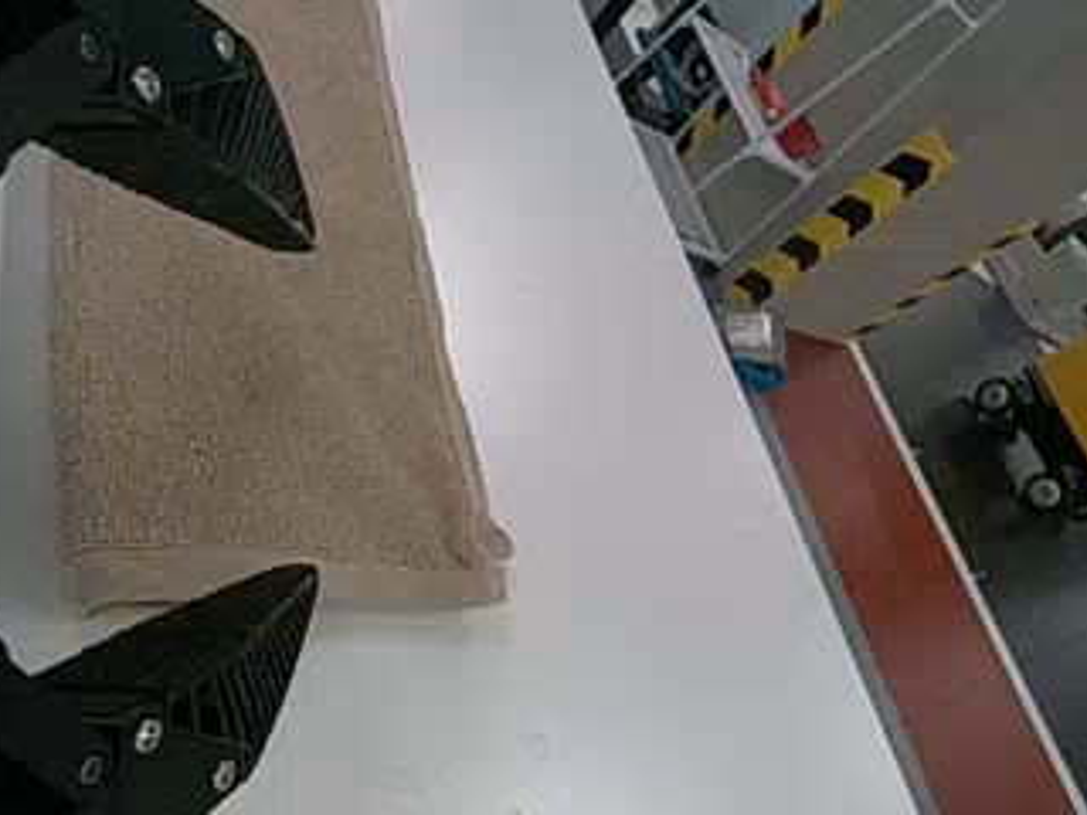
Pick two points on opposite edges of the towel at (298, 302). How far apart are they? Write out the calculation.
Actual size ~ 16.1 cm
Edge pixels: (51, 307), (435, 300)
Apparent size = sqrt((435 - 51)**2 + (307 - 300)**2) = 384 px
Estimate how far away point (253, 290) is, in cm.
31.0
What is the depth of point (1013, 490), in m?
3.57
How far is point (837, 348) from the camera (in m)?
2.99
